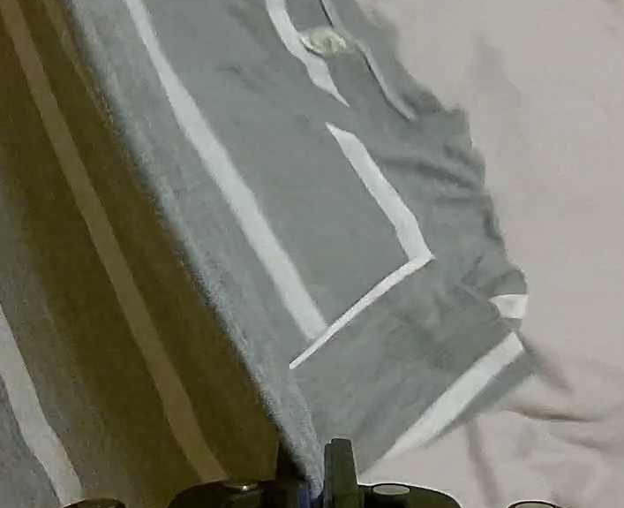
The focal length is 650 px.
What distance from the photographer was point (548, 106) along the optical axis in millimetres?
429

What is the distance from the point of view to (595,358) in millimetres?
345

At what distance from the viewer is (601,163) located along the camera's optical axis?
422 mm

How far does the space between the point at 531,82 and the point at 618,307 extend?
0.168 m

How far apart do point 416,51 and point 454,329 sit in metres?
0.188

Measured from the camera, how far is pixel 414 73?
41.6 cm

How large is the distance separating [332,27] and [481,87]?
10.6 centimetres

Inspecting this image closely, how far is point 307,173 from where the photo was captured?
0.375 metres

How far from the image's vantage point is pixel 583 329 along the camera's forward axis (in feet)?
1.179

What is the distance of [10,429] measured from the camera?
0.262 m

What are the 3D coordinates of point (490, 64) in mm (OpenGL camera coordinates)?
(122, 132, -431)

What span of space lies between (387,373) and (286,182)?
0.392ft

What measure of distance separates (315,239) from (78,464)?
0.174 metres

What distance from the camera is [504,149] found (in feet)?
1.346

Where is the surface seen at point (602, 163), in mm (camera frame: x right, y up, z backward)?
(200, 65, -422)

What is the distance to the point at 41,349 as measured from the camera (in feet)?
0.885

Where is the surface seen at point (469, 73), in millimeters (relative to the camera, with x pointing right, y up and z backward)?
(106, 123, -425)

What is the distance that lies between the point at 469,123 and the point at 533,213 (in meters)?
0.071
